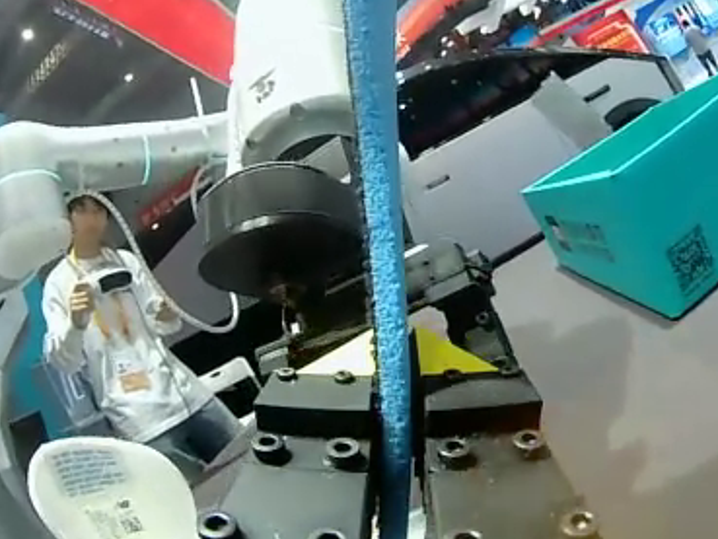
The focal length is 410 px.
> the depth at pixel (109, 8)?
151.6 inches.
> Work out how far pixel (485, 415) is from the camera's viewpoint.
3.1 inches.
> Relative to the camera, is the insole located at (370, 102) nearer than pixel (143, 107)? (yes/no)
Yes.
> Does pixel (629, 487) appear deeper in the image than pixel (45, 183)? (yes/no)
No.
> What's the camera depth reading for pixel (129, 113)?
219.8 inches.
> depth from camera for pixel (246, 263)
6.3 inches.
